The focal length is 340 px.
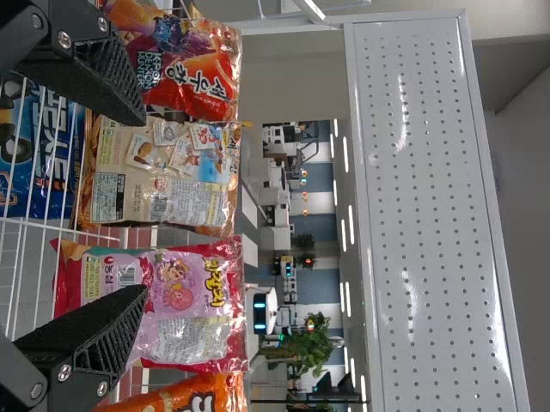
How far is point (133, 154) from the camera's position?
1.321 feet

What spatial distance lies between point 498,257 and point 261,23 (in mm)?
488

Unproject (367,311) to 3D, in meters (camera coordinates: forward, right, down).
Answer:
(0.447, 0.117, 0.142)

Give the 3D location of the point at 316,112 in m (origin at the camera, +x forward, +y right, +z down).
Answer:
(2.436, 0.272, -0.664)

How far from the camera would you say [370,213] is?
46.9 centimetres

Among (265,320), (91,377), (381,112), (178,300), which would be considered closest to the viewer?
(91,377)

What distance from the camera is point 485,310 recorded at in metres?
0.430

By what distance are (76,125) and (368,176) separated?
0.401m

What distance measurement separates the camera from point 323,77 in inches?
82.53

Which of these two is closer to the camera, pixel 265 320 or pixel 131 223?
pixel 131 223

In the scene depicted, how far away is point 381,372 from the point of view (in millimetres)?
426

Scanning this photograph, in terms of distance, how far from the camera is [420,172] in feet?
1.555

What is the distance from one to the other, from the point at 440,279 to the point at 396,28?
0.381m

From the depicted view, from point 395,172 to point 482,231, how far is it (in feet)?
0.450

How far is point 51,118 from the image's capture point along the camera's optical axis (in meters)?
0.427

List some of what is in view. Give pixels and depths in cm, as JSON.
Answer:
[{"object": "beige bag", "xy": [162, 177], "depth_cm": 41.7}]

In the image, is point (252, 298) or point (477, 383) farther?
point (252, 298)

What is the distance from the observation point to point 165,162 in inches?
16.40
